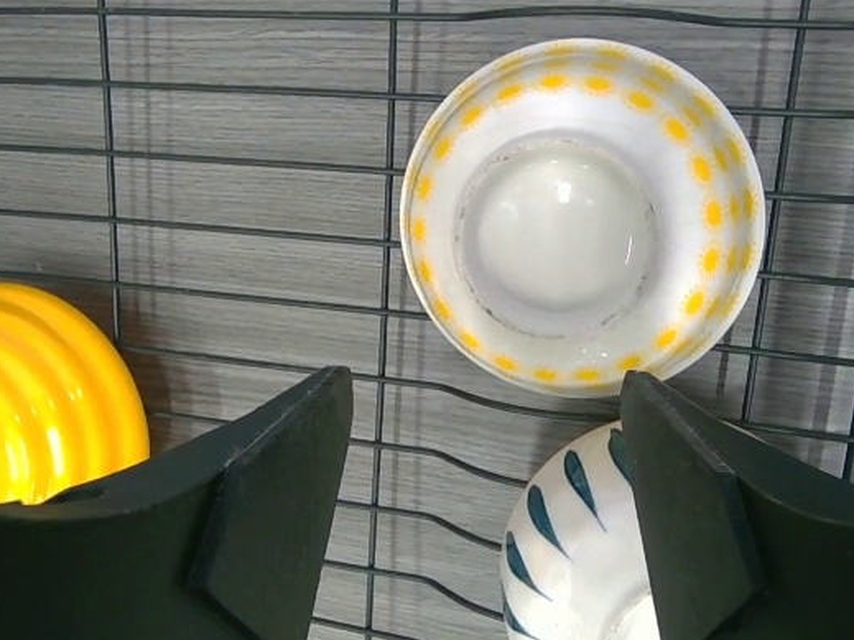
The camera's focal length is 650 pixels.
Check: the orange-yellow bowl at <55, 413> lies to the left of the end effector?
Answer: Yes
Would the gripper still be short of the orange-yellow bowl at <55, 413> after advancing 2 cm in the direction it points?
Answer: Yes
